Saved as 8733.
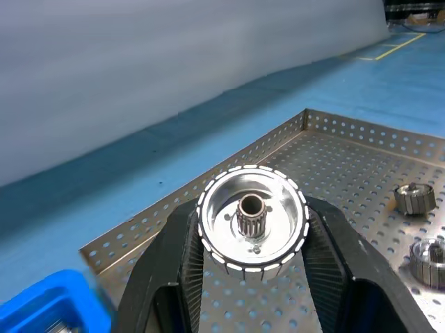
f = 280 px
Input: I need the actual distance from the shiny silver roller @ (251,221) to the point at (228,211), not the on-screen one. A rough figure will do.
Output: Around 14 mm.
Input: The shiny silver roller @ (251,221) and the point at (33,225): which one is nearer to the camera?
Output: The shiny silver roller @ (251,221) is closer to the camera.
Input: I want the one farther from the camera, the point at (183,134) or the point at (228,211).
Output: the point at (183,134)
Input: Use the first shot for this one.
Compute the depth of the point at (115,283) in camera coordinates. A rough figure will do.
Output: 268 mm, roughly.
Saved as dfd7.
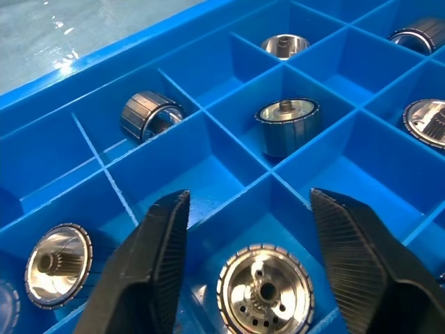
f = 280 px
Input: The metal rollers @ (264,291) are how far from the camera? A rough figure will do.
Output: The depth is 110 mm.
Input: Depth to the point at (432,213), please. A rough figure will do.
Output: It's 109 mm away.
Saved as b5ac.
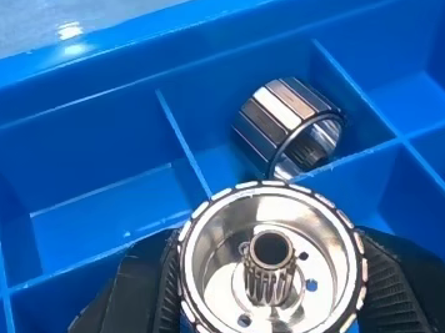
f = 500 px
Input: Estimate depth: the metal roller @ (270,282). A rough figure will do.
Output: 84 mm from the camera.
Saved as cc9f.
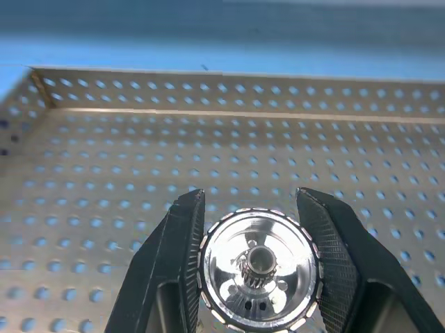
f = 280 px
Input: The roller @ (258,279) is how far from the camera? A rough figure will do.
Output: It's about 76 mm away.
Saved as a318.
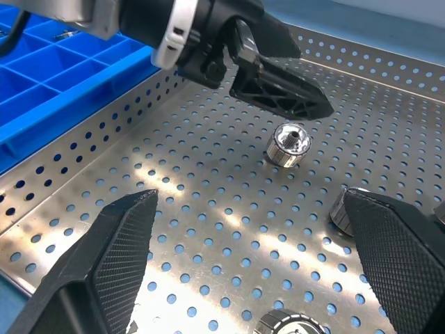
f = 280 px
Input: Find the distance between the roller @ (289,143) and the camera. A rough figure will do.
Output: Maybe 255 mm.
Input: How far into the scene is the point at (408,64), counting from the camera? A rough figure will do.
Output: It's 352 mm away.
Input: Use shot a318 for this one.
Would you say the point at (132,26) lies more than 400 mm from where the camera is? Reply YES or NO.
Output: NO.
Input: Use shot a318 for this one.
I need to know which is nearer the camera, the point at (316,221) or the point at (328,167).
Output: That's the point at (316,221).
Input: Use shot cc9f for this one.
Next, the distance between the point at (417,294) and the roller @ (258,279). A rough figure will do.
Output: The distance is about 36 mm.
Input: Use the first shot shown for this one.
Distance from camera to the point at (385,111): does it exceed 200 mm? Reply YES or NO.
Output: YES.
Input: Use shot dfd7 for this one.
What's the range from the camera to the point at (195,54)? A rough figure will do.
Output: It's 176 mm away.
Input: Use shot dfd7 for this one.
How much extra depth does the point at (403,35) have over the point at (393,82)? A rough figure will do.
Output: Around 28 mm deeper.
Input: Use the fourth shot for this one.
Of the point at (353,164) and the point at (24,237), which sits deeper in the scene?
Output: The point at (353,164) is farther.
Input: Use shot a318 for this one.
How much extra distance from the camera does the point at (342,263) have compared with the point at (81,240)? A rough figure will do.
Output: The point at (342,263) is 141 mm farther back.
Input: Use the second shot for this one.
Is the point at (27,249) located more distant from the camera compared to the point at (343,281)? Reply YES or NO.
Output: YES.
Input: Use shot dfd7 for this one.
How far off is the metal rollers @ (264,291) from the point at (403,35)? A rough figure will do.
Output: My estimate is 177 mm.
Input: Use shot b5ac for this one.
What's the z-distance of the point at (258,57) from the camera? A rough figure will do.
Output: Roughly 161 mm.
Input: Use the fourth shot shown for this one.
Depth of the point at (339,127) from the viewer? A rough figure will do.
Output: 255 mm from the camera.
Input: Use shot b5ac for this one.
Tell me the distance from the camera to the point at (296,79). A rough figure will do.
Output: Somewhere near 158 mm.
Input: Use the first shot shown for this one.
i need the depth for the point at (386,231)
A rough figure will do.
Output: Looks like 291 mm.
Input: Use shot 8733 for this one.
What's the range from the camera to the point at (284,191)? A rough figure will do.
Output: 91 mm or so.
